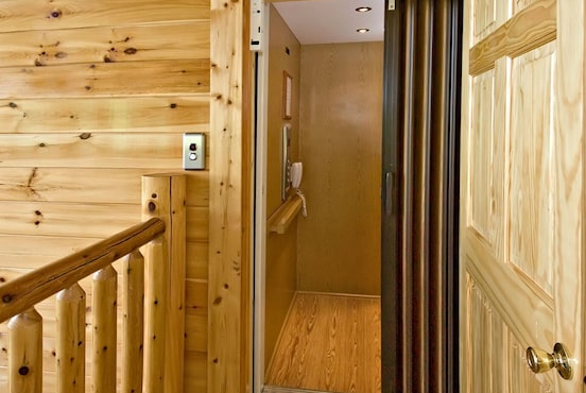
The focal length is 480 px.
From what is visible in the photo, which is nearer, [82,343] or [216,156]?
[82,343]

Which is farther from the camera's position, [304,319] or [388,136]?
[304,319]

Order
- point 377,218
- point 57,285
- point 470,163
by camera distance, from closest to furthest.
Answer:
point 57,285, point 470,163, point 377,218

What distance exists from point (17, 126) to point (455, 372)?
2165mm

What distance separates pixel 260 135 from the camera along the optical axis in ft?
7.01

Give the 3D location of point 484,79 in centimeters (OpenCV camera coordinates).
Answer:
(57, -35, 144)

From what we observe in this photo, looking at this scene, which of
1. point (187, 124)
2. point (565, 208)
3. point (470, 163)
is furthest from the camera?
point (187, 124)

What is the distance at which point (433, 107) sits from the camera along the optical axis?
6.75 feet

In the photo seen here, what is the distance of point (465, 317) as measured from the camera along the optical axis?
1.68 m

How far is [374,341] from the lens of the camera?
3.04m

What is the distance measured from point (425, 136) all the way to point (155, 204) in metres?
1.14

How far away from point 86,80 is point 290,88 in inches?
62.9

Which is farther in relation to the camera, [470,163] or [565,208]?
[470,163]

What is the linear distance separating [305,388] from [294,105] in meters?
2.02

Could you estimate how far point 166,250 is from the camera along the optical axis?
1.75 meters

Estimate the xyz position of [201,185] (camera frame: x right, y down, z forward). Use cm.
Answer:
(-37, -4, 192)

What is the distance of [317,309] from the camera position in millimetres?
3607

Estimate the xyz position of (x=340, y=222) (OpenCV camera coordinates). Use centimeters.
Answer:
(38, 21, 390)

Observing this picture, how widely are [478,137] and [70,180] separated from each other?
62.7 inches

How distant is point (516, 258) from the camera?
1139 mm

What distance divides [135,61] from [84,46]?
24cm

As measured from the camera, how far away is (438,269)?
6.92 feet

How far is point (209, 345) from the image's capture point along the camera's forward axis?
1938 mm
